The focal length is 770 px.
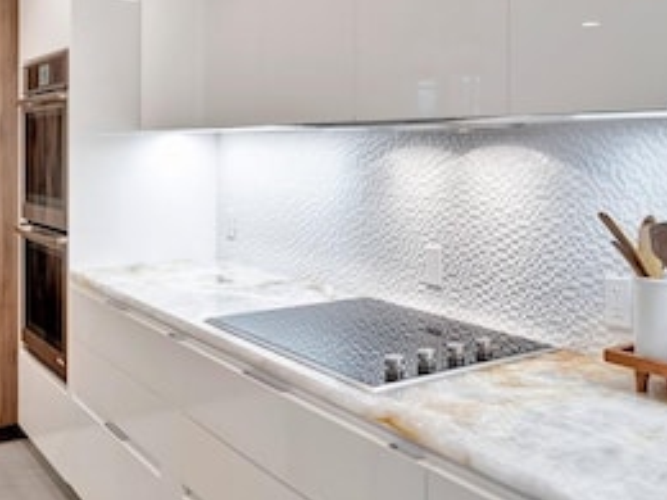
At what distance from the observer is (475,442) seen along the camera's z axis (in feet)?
4.14

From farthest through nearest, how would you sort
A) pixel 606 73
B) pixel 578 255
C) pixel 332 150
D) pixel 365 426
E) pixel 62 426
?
pixel 62 426 → pixel 332 150 → pixel 578 255 → pixel 365 426 → pixel 606 73

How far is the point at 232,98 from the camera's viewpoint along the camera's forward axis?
7.85 feet

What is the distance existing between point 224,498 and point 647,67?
1.40m

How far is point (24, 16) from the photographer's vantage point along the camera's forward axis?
11.4 feet

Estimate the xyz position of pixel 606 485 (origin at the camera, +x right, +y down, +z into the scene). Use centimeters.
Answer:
(38, 32, 110)

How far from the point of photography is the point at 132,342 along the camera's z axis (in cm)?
248

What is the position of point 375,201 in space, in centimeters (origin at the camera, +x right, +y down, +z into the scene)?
(14, -16, 242)

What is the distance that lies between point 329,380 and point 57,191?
1.94 meters

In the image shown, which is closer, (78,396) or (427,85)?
(427,85)

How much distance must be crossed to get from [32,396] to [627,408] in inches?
113

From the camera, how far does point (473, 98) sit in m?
1.53

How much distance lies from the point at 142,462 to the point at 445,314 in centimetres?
103

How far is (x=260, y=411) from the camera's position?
1787 mm

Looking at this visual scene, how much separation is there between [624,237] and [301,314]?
3.22 ft

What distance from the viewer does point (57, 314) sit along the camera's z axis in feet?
10.5

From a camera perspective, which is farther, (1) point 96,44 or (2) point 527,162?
(1) point 96,44

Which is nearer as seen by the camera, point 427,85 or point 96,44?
point 427,85

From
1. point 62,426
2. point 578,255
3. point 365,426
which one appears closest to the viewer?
point 365,426

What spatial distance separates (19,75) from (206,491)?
2.37 m

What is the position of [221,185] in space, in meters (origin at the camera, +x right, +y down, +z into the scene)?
(-0.46, -0.28, 3.27)

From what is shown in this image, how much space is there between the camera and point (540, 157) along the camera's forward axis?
1.87 m

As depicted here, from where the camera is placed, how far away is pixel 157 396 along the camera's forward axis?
2320mm
